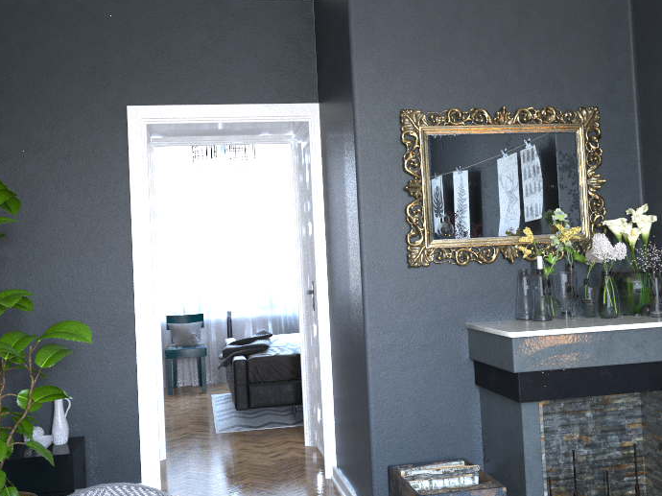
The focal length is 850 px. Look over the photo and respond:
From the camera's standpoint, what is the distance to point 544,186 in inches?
166

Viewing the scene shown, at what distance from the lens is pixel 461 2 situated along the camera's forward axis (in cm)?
420

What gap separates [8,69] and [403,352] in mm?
2818

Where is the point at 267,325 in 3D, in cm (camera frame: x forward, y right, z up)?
(965, -72, -87)

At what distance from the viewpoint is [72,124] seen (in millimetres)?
5002

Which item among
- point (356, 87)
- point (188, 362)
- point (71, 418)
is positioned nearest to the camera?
point (356, 87)

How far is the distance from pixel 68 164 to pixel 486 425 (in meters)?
2.79

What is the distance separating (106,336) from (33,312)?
1.40ft

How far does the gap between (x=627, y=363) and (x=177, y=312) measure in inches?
259

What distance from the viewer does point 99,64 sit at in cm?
503

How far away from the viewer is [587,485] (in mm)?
4203

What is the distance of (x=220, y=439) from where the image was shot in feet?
21.4

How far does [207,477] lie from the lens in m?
5.38

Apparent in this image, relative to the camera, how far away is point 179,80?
511 centimetres

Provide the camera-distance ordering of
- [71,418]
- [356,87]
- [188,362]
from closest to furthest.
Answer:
1. [356,87]
2. [71,418]
3. [188,362]

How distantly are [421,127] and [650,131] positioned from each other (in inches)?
46.4

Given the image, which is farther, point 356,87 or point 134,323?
point 134,323

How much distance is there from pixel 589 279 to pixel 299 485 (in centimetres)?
208

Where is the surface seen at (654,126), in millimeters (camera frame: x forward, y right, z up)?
(4183, 1620, 609)

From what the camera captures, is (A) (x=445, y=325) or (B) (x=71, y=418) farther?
(B) (x=71, y=418)

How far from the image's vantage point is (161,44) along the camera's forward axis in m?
5.09

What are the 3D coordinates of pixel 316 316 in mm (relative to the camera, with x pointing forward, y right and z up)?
(5933, -102, -472)

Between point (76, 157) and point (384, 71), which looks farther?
point (76, 157)
